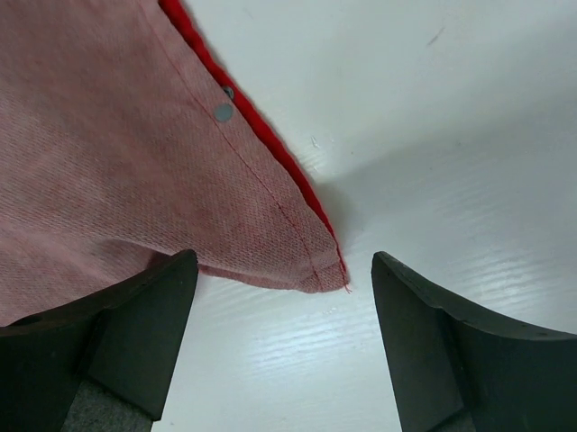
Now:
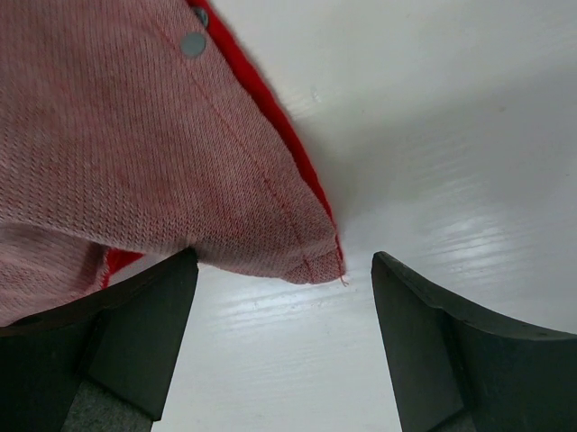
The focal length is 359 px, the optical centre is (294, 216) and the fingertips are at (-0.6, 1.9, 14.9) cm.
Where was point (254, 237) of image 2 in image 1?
[272, 249]
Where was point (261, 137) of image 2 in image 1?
[274, 175]
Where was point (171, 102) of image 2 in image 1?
[209, 154]
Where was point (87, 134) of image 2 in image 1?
[152, 179]
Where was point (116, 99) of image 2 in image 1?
[170, 154]
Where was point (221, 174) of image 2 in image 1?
[246, 203]
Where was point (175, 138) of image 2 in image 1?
[211, 179]
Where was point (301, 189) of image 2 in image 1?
[307, 212]
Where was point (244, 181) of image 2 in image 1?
[264, 208]
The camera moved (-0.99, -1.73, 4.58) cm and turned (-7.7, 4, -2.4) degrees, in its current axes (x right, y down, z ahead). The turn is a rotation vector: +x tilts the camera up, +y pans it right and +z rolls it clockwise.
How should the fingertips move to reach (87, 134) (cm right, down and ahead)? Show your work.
In image 1: (152, 179)
Lens distortion: small
Corrected for the turn = (152, 179) rotated by (7.7, -4, 2.4) degrees = (121, 120)
Shift in x = 121 - 87 = 34 px
Pixels from centre = 121 - 294 = -173 px
Depth = (focal length * move right - pixels from centre * move ahead) / shift = (359 * (-0.99) - (-173) * 4.58) / 34 = (-355.41 - (-792.34)) / 34 = 436.93 / 34 = 12.9 cm
Right of the camera = (x - centre x) * depth / focal length = (87 - 294) * 12.9 / 359 = -7.4 cm
Down from the camera = (y - centre y) * depth / focal length = (134 - 216) * 12.9 / 359 = -2.9 cm
Offset = (right, down, depth) - fingertips = (-7.4, -2.9, 12.9) - (-0.6, 1.9, 14.9) = (-6.8, -4.8, -2.0) cm
Would closing now pinch that exact spot? no
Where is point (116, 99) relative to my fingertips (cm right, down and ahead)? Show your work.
In image 1: (170, 154)
Lens distortion: small
Corrected for the turn = (170, 154) rotated by (7.7, -4, 2.4) degrees = (140, 94)
Shift in x = 140 - 116 = 24 px
Pixels from centre = 140 - 294 = -154 px
Depth = (focal length * move right - pixels from centre * move ahead) / shift = (359 * (-0.99) - (-154) * 4.58) / 24 = (-355.41 - (-705.32)) / 24 = 349.91 / 24 = 14.6 cm
Right of the camera = (x - centre x) * depth / focal length = (116 - 294) * 14.6 / 359 = -7.2 cm
Down from the camera = (y - centre y) * depth / focal length = (99 - 216) * 14.6 / 359 = -4.8 cm
Offset = (right, down, depth) - fingertips = (-7.2, -4.8, 14.6) - (-0.6, 1.9, 14.9) = (-6.6, -6.7, -0.3) cm
Would closing now pinch that exact spot? no
